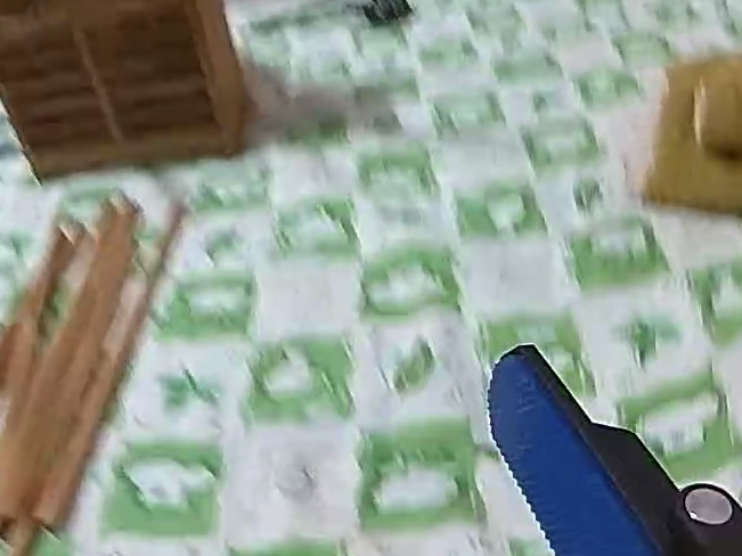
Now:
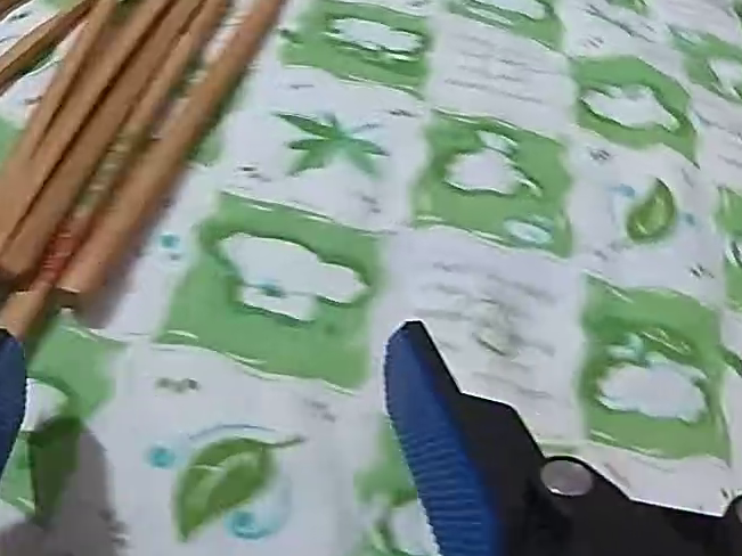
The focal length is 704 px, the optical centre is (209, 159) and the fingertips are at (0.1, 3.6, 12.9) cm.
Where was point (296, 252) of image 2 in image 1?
[170, 465]
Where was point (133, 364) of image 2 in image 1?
[88, 551]
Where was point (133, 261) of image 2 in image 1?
[79, 494]
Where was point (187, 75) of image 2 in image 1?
[96, 366]
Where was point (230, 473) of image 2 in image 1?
out of view
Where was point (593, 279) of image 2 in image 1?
[366, 429]
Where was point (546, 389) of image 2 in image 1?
[333, 507]
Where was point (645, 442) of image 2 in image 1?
[406, 523]
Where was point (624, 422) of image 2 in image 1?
[390, 514]
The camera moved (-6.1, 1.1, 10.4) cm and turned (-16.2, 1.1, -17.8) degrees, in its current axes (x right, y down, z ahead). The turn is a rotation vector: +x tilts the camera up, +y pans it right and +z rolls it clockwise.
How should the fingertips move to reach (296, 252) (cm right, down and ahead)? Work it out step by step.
Match in image 1: (170, 465)
Lens distortion: large, but it mostly cancels out here
Without the rotation = (170, 465) rotated by (16.2, -1.1, 17.8) degrees = (104, 226)
Shift in x = 104 - 296 = -192 px
Pixels from centre = 104 - 209 = -105 px
Depth = (focal length * move right - pixels from centre * move ahead) / shift = (704 * (-6.1) - (-105) * 10.4) / (-192) = (-4294.4 - (-1092)) / (-192) = -3202.4 / (-192) = 16.7 cm
Right of the camera = (x - centre x) * depth / focal length = (296 - 209) * 16.7 / 704 = 2.1 cm
Down from the camera = (y - centre y) * depth / focal length = (252 - 159) * 16.7 / 704 = 2.2 cm
Offset = (right, down, depth) - fingertips = (2.1, 2.2, 16.7) - (0.1, 3.6, 12.9) = (2.0, -1.4, 3.8) cm
Is that point where the fingertips would close? no
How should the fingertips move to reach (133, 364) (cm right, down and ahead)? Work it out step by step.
Match in image 1: (88, 551)
Lens distortion: too large to triangulate
Estimated depth: about 13.8 cm
Right of the camera: about -1.5 cm
Down from the camera: about 4.2 cm
Offset = (right, down, depth) - fingertips = (-1.5, 4.2, 13.8) - (0.1, 3.6, 12.9) = (-1.6, 0.6, 0.9) cm
Is that point where the fingertips would close? maybe
